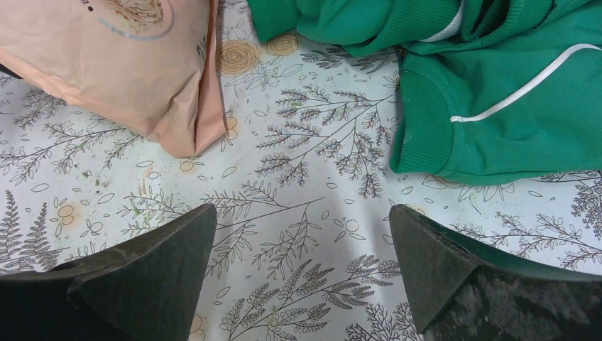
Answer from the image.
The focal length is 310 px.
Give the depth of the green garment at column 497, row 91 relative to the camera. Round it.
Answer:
Approximately 18cm.
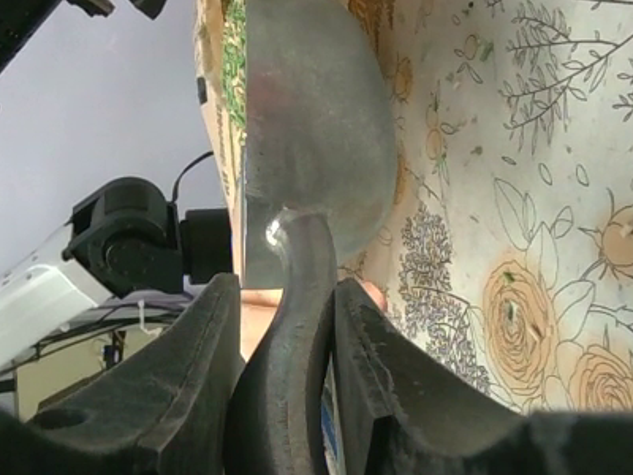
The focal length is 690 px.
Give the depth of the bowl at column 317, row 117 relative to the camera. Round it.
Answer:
Approximately 17cm.
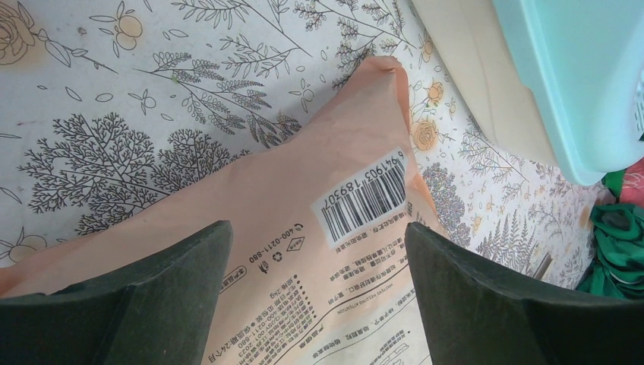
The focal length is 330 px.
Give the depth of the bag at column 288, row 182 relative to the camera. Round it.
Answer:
Approximately 17cm.
